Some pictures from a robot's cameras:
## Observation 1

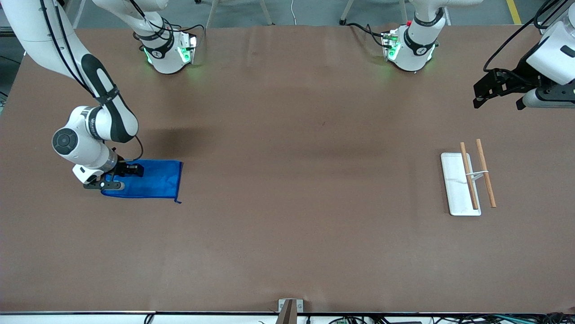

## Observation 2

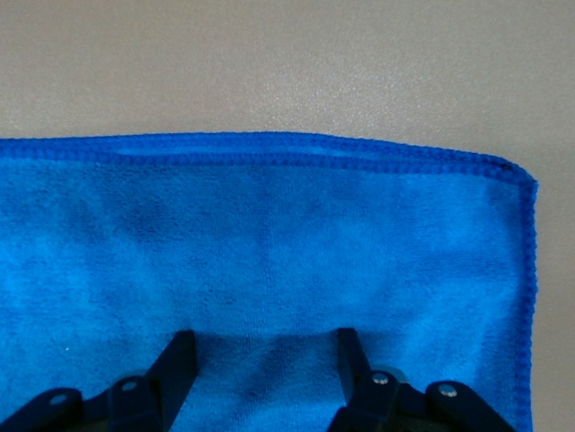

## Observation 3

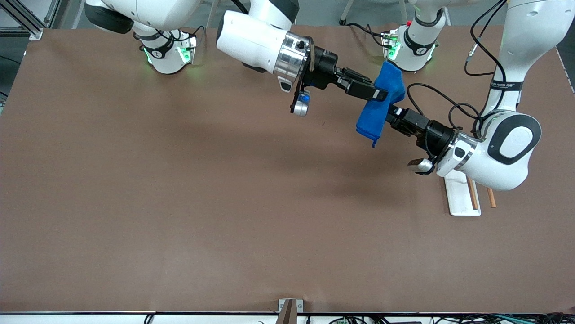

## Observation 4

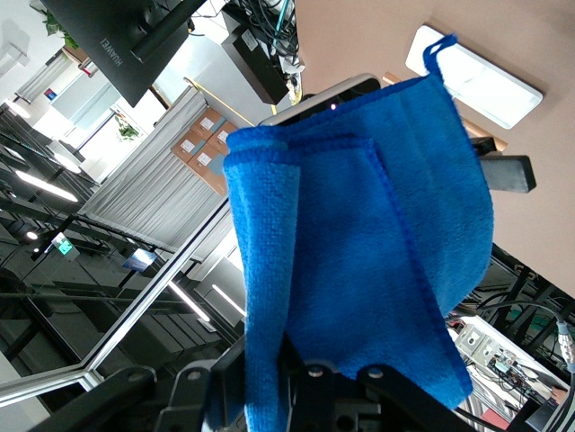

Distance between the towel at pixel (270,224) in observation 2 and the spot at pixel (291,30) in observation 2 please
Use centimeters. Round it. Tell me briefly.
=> ~8 cm
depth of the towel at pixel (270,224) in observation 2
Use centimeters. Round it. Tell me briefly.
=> About 14 cm.
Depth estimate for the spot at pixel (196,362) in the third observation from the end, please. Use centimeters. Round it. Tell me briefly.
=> 15 cm from the camera.
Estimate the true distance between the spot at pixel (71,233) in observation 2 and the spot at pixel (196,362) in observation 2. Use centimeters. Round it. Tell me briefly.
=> About 8 cm.
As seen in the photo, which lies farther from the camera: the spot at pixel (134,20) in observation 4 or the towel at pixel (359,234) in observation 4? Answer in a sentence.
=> I think the spot at pixel (134,20) in observation 4.
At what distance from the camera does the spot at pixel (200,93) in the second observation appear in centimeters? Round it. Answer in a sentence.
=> The camera is 14 cm from the spot at pixel (200,93) in the second observation.
